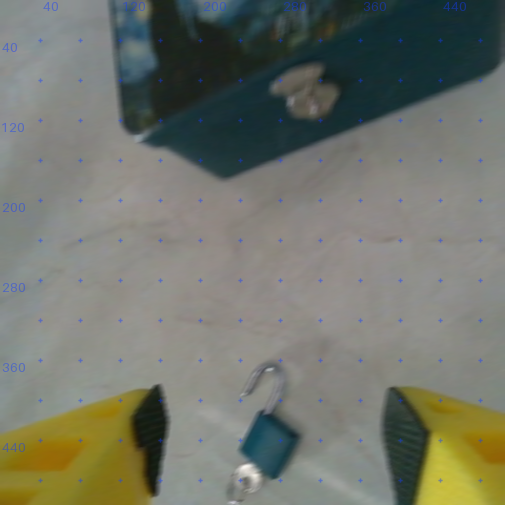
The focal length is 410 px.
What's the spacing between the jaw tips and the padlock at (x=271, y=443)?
13.0 centimeters

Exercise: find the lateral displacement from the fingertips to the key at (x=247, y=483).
1.1 centimeters left

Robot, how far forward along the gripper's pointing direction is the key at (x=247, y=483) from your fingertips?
7.6 centimeters

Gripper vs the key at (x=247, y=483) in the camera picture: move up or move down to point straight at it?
down

